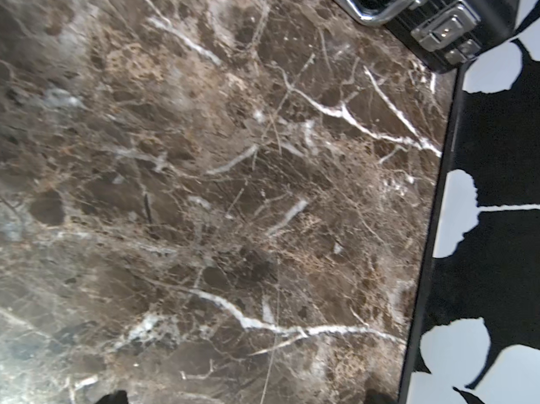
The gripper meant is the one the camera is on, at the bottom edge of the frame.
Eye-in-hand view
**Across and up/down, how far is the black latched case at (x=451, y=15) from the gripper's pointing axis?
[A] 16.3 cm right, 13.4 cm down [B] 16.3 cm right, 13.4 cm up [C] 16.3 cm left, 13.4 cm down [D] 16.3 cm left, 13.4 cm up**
[B] 16.3 cm right, 13.4 cm up

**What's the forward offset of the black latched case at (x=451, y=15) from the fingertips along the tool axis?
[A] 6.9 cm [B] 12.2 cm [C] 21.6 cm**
[C] 21.6 cm

